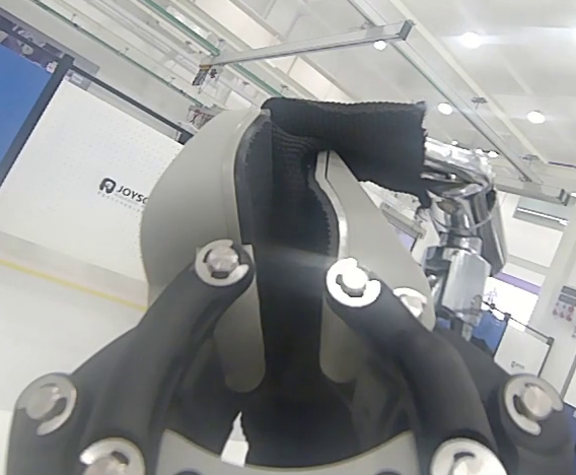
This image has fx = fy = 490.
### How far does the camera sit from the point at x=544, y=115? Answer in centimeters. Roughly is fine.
562 cm

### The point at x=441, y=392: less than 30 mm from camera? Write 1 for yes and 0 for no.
0

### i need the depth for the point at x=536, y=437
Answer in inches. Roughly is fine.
3 in

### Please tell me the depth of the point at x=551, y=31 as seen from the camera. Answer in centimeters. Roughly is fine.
453 cm

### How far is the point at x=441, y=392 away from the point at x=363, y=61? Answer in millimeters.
6264 mm

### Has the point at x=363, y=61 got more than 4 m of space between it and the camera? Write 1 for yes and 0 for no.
1

